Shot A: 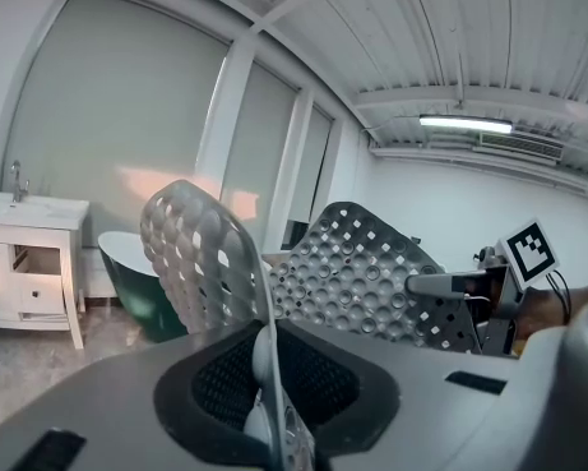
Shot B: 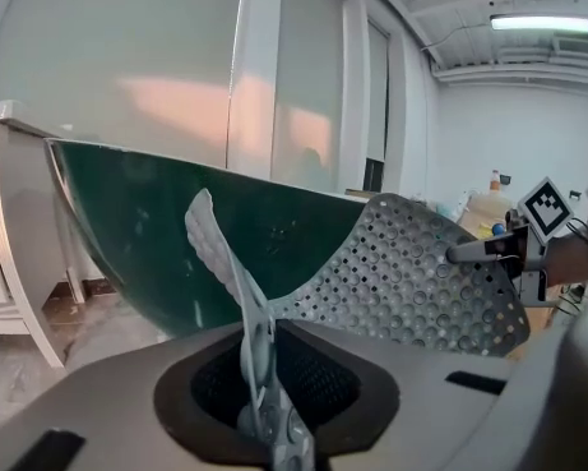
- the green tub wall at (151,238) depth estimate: 245mm
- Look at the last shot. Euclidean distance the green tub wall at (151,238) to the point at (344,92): 1899mm
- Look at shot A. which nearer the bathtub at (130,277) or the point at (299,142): the bathtub at (130,277)
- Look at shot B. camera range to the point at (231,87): 936mm
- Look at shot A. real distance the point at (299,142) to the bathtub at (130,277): 2129mm
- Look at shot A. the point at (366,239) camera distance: 300mm
